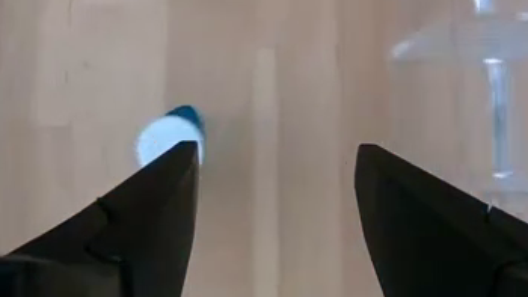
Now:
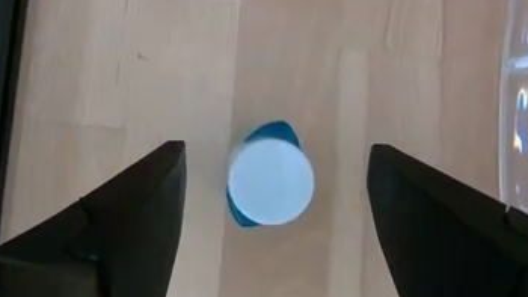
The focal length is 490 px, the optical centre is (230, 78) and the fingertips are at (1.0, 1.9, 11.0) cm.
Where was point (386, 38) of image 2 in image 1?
[291, 36]
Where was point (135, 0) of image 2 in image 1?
[76, 17]
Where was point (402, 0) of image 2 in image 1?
[302, 3]
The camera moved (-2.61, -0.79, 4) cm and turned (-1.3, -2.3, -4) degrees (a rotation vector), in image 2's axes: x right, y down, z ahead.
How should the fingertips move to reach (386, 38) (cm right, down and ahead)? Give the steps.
Match in image 1: (291, 36)
Lens distortion: small
With the camera's turn undone = (291, 36) rotated by (1.3, 2.3, 4) degrees = (314, 30)
Shift in x = 314 − 386 = -72 px
Pixels from centre = 314 − 230 = 84 px
Depth = (focal length × move right − pixels from centre × move ahead) ÷ shift = (490 × (-2.61) − 84 × 4) ÷ (-72) = (-1278.9 − 336) ÷ (-72) = -1614.9 ÷ (-72) = 22.4 cm
Right of the camera = (x − centre x) × depth ÷ focal length = (386 − 230) × 22.4 ÷ 490 = 7.1 cm
Down from the camera = (y − centre y) × depth ÷ focal length = (38 − 78) × 22.4 ÷ 490 = -1.8 cm
Offset = (right, down, depth) − fingertips = (7.1, -1.8, 22.4) − (1.0, 1.9, 11.0) = (6.1, -3.7, 11.4) cm
Between the fingers? no
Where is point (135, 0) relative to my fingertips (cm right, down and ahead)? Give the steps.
Match in image 1: (76, 17)
Lens distortion: small
With the camera's turn undone = (76, 17) rotated by (1.3, 2.3, 4) degrees = (102, -3)
Shift in x = 102 − 135 = -33 px
Pixels from centre = 102 − 230 = -128 px
Depth = (focal length × move right − pixels from centre × move ahead) ÷ shift = (490 × (-2.61) − (-128) × 4) ÷ (-33) = (-1278.9 − (-512)) ÷ (-33) = -766.9 ÷ (-33) = 23.2 cm
Right of the camera = (x − centre x) × depth ÷ focal length = (135 − 230) × 23.2 ÷ 490 = -4.5 cm
Down from the camera = (y − centre y) × depth ÷ focal length = (0 − 78) × 23.2 ÷ 490 = -3.7 cm
Offset = (right, down, depth) − fingertips = (-4.5, -3.7, 23.2) − (1.0, 1.9, 11.0) = (-5.5, -5.6, 12.2) cm
Between the fingers? no
